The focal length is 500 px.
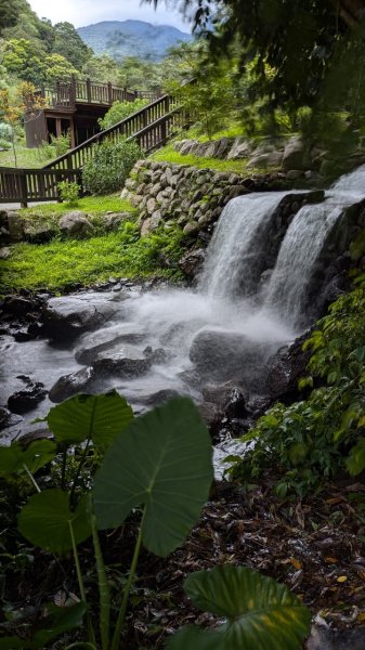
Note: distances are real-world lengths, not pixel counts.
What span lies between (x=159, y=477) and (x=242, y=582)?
0.35 m

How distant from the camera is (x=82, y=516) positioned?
1669 mm

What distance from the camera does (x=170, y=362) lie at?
625 centimetres

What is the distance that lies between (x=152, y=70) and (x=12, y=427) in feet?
11.6

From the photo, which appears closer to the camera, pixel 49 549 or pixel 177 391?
pixel 49 549

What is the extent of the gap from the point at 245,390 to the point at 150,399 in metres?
1.02

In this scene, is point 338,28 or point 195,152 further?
point 195,152

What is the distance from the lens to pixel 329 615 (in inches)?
67.3

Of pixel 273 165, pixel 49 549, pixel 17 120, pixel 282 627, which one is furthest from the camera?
pixel 17 120

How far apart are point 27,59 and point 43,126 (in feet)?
21.0

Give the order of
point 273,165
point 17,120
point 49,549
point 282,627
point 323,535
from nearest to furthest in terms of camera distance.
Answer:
point 282,627
point 49,549
point 323,535
point 273,165
point 17,120

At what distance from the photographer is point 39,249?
35.2ft

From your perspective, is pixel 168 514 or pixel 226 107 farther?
pixel 226 107

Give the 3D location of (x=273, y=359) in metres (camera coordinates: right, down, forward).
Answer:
(1.02, 0.38, 5.60)

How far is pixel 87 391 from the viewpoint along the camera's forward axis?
17.9 ft

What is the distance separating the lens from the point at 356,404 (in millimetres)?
2369

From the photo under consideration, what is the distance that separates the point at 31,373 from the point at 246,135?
14.9ft

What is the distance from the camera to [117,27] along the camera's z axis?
10.2ft

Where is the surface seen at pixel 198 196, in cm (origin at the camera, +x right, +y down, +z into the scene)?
(32, -253, 989)

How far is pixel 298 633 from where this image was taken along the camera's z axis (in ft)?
3.80

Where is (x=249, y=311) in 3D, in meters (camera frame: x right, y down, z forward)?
(0.98, -0.20, 7.29)

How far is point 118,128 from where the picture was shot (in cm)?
1382

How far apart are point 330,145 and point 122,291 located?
265 inches
